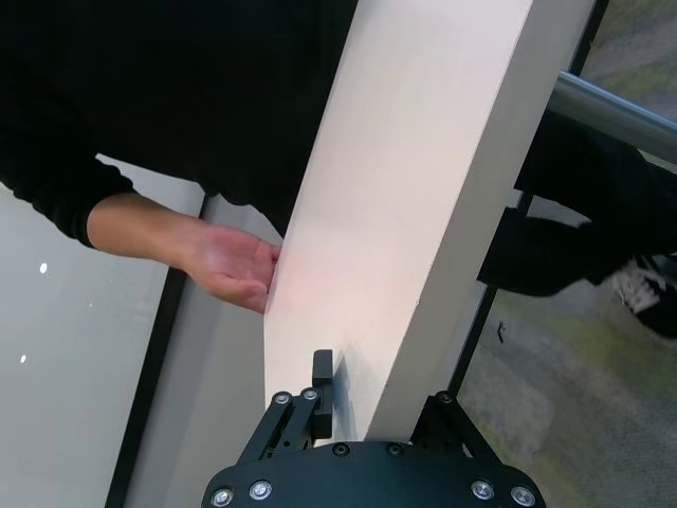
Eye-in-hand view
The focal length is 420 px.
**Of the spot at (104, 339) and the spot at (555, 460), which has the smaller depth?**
The spot at (555, 460).

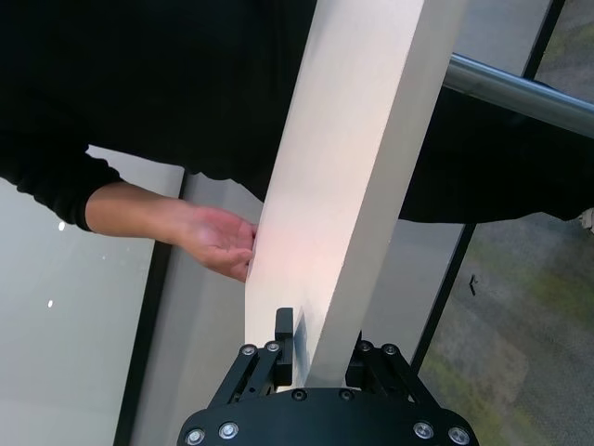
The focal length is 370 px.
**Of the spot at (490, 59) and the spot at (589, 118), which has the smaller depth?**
The spot at (589, 118).

